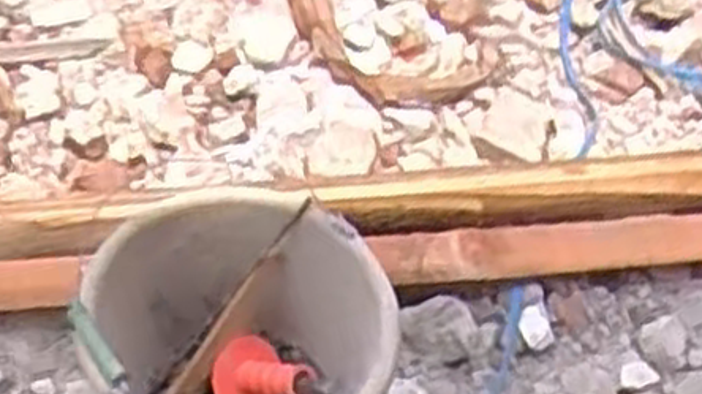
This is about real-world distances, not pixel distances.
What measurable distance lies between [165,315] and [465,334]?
0.31 meters

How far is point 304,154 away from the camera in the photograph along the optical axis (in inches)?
54.26

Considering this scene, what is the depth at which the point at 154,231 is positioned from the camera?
1.11 m

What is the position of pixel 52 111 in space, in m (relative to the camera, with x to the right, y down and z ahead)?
(-0.350, -0.100, 1.408)

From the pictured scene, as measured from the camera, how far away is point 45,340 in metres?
1.19

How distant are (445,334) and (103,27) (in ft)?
1.95

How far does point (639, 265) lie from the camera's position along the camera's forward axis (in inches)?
49.63

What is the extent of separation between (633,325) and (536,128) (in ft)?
0.94

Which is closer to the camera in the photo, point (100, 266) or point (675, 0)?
point (100, 266)

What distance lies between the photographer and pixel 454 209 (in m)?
1.27

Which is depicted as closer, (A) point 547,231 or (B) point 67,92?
(A) point 547,231

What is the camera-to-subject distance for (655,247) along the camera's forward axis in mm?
1263

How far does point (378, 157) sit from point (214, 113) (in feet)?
0.70

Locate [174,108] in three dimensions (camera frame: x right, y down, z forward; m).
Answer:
(-0.212, -0.106, 1.445)

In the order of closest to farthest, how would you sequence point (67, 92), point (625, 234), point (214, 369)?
point (214, 369)
point (625, 234)
point (67, 92)

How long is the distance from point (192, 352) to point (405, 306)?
23.5 cm

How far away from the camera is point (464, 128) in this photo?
1439 millimetres

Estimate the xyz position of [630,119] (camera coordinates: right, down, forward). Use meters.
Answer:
(0.330, -0.091, 1.438)

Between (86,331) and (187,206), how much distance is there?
170 millimetres

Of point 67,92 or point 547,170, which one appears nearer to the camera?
point 547,170

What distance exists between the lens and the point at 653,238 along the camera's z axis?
1264 millimetres

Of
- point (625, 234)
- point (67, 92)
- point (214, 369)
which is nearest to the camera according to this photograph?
point (214, 369)

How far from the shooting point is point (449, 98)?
4.835 feet
